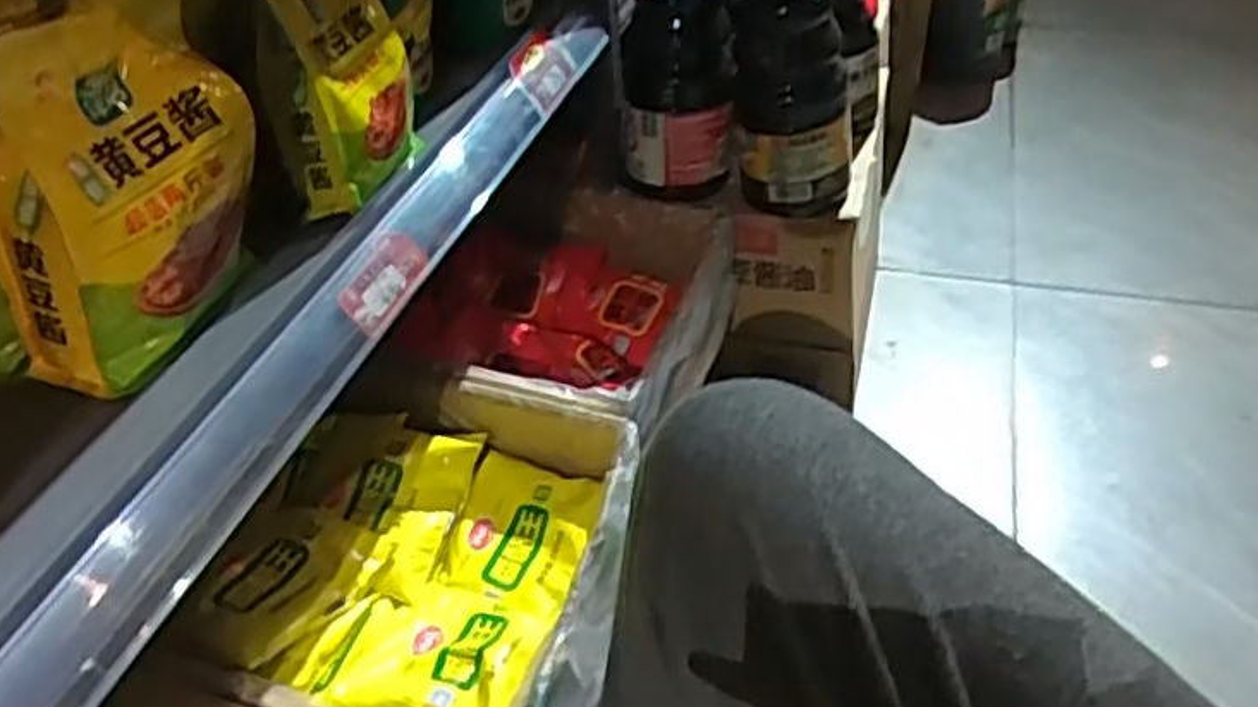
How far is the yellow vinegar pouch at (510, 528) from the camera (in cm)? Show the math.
Edge pixels: (541, 468), (501, 599)
Real span ≈ 10.1 cm
Span in the image = √((541 - 501)² + (599 - 468)²) = 137 px
Focal length ≈ 1040 px
Depth = focal length × real span / span in the image = 1040 × 10.1 / 137 = 76.7 cm
